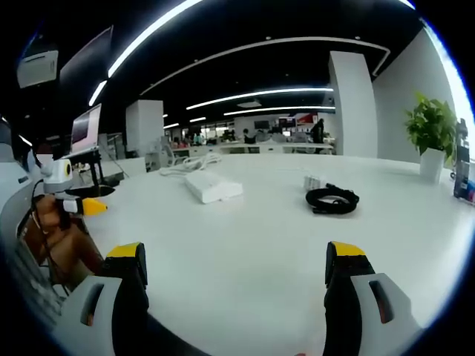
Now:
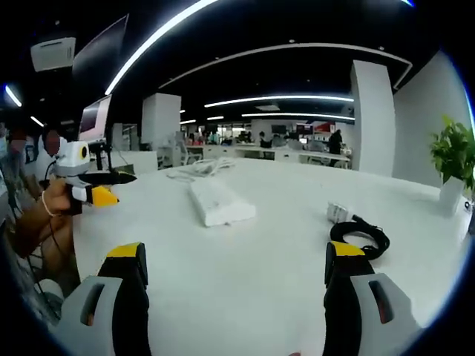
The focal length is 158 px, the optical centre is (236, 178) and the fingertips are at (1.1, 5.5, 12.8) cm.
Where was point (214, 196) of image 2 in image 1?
[208, 181]
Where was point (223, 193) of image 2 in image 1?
[215, 178]
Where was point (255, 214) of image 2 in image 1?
[243, 191]
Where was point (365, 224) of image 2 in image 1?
[337, 189]
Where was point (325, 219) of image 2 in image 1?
[304, 191]
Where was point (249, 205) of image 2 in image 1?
[238, 184]
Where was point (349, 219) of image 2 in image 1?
[323, 187]
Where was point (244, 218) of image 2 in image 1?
[235, 194]
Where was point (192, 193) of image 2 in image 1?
[187, 182]
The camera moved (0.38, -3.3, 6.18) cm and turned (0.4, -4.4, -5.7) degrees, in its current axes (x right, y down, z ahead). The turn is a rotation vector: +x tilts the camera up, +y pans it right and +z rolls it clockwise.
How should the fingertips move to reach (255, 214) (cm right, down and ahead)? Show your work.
Match in image 1: (243, 191)
Lens distortion: small
Corrected for the turn = (243, 191) rotated by (-0.4, 4.4, 5.7) degrees = (254, 193)
Disparity in y = 193 − 214 = -21 px
Pixels from centre = 193 − 178 = 15 px
Depth = (focal length × move down − pixels from centre × move ahead) ÷ disparity = (158 × (-3.3) − 15 × 6.18) ÷ (-21) = (-521.4 − 92.7) ÷ (-21) = -614.1 ÷ (-21) = 29.2 cm
Right of the camera ≈ 3.6 cm
Down from the camera ≈ 6.9 cm
From the fingertips = (right, down, depth) − fingertips = (3.6, 6.9, 29.2) − (1.1, 5.5, 12.8) = (2.5, 1.4, 16.4) cm
Between the fingers? no
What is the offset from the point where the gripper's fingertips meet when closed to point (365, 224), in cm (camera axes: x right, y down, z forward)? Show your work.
Match in image 1: (337, 189)
Lens distortion: too large to triangulate
Estimated depth ≈ 18.8 cm
Right of the camera ≈ 21.5 cm
Down from the camera ≈ 7.6 cm
From the fingertips = (right, down, depth) − fingertips = (21.5, 7.6, 18.8) − (1.1, 5.5, 12.8) = (20.4, 2.1, 6.0) cm
Between the fingers? no
